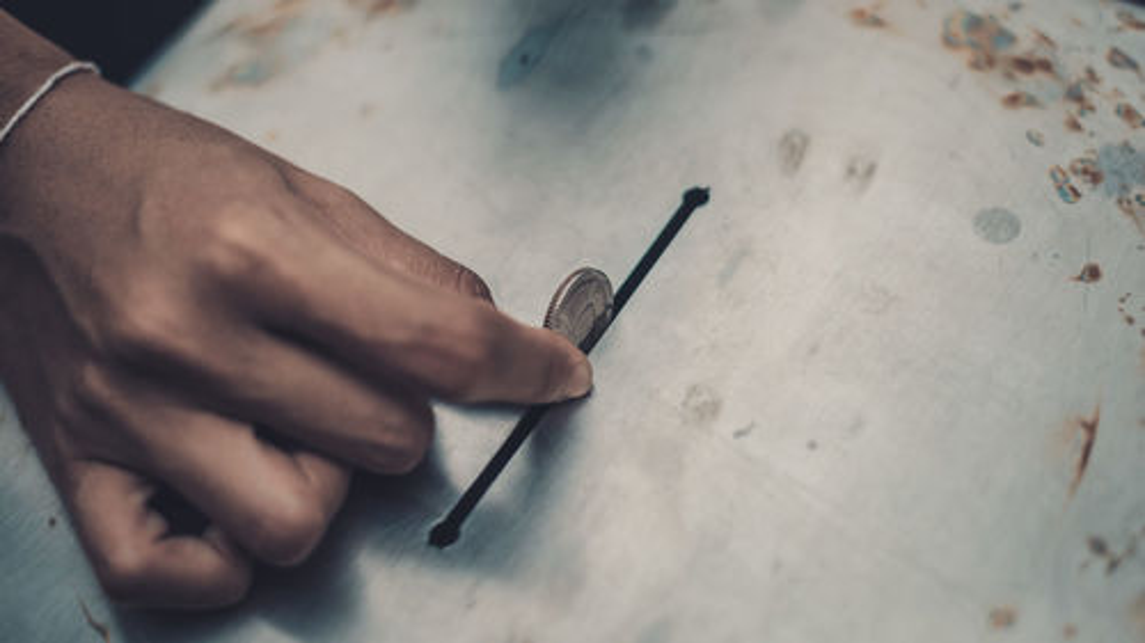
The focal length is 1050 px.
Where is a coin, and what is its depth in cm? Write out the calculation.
Position in the image: (580, 307)
Endpoints: (569, 339), (594, 268)
Apparent size = √((594 − 569)² + (339 − 268)²) = 75 px
True size ≈ 1.9 cm
Depth = focal length × true size ÷ apparent size = 1050 × 1.9 ÷ 75 = 26.6 cm
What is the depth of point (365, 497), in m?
0.265
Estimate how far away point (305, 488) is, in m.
0.242
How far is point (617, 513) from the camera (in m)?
0.254
